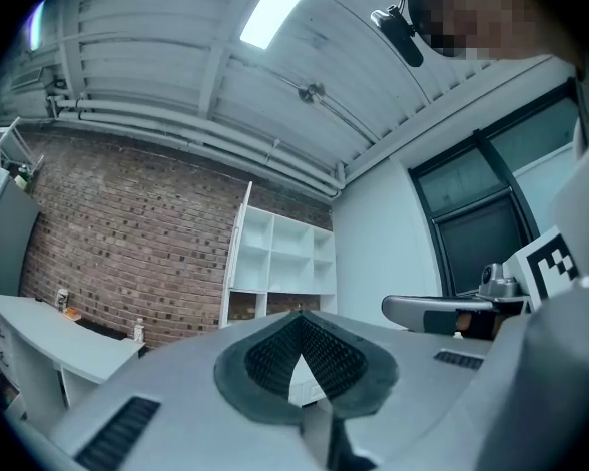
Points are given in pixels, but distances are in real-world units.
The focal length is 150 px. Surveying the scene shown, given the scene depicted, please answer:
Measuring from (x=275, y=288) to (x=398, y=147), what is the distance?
1.860 metres

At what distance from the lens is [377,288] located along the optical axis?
1282 mm

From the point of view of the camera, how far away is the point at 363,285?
4.665 feet

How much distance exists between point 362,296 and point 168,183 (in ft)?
7.062

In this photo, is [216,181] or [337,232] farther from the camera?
[337,232]

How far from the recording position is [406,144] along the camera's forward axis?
1259mm

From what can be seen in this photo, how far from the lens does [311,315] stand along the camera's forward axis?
0.097 metres

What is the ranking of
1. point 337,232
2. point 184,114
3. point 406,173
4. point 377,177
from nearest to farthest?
point 184,114 → point 406,173 → point 377,177 → point 337,232

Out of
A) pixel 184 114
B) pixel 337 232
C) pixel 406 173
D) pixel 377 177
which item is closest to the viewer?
pixel 184 114

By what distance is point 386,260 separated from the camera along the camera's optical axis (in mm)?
1279

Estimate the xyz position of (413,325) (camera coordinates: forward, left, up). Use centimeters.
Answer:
(9.2, -9.6, -7.3)

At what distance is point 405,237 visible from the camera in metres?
1.167

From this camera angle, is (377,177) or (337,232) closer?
(377,177)

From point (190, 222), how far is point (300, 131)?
1.448 metres

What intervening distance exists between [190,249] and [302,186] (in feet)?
4.489

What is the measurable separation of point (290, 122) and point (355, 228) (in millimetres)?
1385

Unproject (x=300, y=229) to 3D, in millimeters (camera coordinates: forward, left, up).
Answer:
(1503, -55, 56)

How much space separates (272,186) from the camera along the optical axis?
1.749m

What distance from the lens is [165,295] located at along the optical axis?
0.882m

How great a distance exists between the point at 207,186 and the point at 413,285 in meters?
2.032

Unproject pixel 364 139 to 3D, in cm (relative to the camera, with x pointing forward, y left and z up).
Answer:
(150.7, -80.9, 112.4)

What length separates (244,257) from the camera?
1242mm
